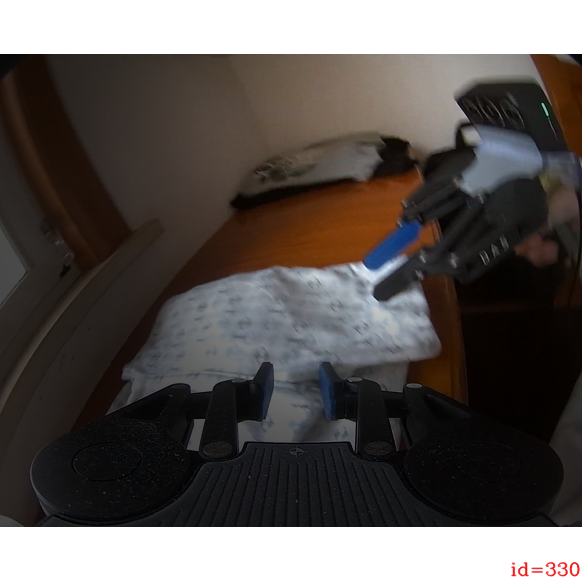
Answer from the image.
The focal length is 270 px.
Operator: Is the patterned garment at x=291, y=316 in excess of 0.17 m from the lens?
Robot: Yep.
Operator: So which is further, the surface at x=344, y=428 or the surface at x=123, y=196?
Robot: The surface at x=123, y=196 lies farther out.
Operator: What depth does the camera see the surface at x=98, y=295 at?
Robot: 0.297 m, roughly.
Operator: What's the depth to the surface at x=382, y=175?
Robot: It's about 0.477 m away.
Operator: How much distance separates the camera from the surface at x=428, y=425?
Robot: I'd estimate 0.064 m.
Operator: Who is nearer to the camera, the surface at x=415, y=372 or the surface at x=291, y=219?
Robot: It looks like the surface at x=415, y=372 is nearer.
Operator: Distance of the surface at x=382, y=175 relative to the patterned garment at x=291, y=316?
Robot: roughly 0.404 m
